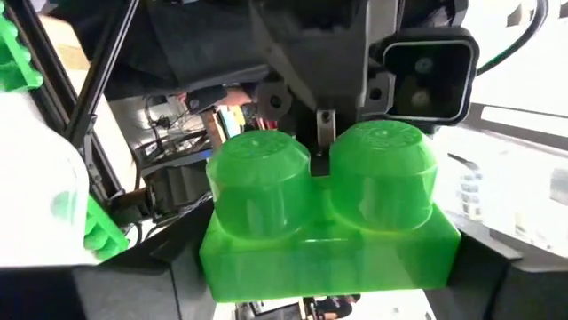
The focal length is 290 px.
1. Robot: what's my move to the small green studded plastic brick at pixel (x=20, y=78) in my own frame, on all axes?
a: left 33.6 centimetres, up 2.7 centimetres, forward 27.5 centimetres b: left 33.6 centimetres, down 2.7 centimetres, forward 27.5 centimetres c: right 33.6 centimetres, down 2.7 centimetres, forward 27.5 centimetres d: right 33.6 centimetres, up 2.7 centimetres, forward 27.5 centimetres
a
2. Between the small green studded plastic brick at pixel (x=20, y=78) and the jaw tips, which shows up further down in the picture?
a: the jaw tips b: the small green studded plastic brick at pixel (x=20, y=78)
a
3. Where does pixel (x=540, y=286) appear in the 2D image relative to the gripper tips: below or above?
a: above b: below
b
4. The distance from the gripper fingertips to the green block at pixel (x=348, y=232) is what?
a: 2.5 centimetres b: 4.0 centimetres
b
